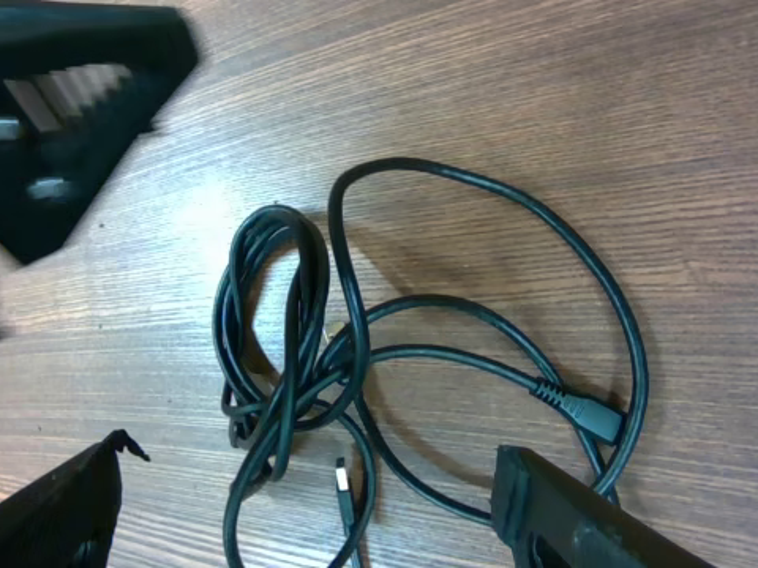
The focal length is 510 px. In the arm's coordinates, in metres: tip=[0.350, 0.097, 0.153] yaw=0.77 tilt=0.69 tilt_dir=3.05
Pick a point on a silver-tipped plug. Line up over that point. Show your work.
Silver-tipped plug: pixel (343, 477)
Going straight down, the gripper lands at: (479, 381)
Error right in the image ≈ -0.067 m
Error up in the image ≈ -0.052 m
Image right, in the arm's axes = (cos(yaw), sin(yaw)) = (cos(0.77), sin(0.77)) = (0.718, 0.696)
Image up, in the arm's axes = (-sin(yaw), cos(yaw)) = (-0.696, 0.718)
Move = error right * image right + error up * image up = -0.067 * (0.718, 0.696) + (-0.052) * (-0.696, 0.718) = (-0.012, -0.084) m
Goal = tip + move = (0.350, 0.097) + (-0.012, -0.084) = (0.338, 0.013) m
Length of the move = sqrt((-0.012)^2 + (-0.084)^2) = 0.085 m
Lined up to begin with (within 0.02 m)? 0.085 >= 0.02, so no
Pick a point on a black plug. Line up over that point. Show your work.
Black plug: pixel (588, 414)
Going straight down, the gripper lands at: (479, 381)
Error right in the image ≈ 0.045 m
Error up in the image ≈ -0.010 m
Image right, in the arm's axes = (cos(yaw), sin(yaw)) = (cos(0.77), sin(0.77)) = (0.718, 0.696)
Image up, in the arm's axes = (-sin(yaw), cos(yaw)) = (-0.696, 0.718)
Move = error right * image right + error up * image up = 0.045 * (0.718, 0.696) + (-0.010) * (-0.696, 0.718) = (0.039, 0.024) m
Goal = tip + move = (0.350, 0.097) + (0.039, 0.024) = (0.389, 0.121) m
Length of the move = sqrt(0.039^2 + 0.024^2) = 0.046 m
Lined up to begin with (within 0.02 m)? 0.046 >= 0.02, so no
